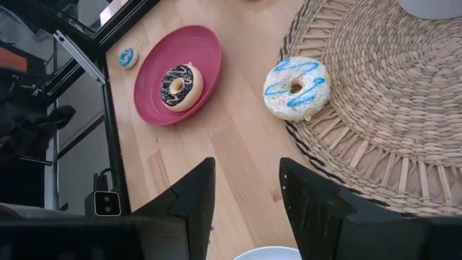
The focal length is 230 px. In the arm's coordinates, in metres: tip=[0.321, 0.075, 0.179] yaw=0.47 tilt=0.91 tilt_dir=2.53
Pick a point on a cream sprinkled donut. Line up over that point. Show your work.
Cream sprinkled donut: at (297, 89)
Spot straight below the gripper: (326, 202)
Offset right in the picture ~ -0.012 m
Offset up in the picture ~ 0.141 m
Picture right, in the arm's axes = (cos(yaw), sin(yaw)) = (cos(0.47), sin(0.47)) = (0.892, 0.453)
Picture up, in the arm's axes = (-sin(yaw), cos(yaw)) = (-0.453, 0.892)
Move = offset right * picture right + offset up * picture up = -0.012 * (0.892, 0.453) + 0.141 * (-0.453, 0.892) = (-0.075, 0.120) m
Goal = tip + move = (0.321, 0.075) + (-0.075, 0.120) = (0.246, 0.195) m
Distance to move = sqrt((-0.075)**2 + 0.120**2) = 0.142 m
Already lined up (within 0.02 m)? 0.142 >= 0.02, so no
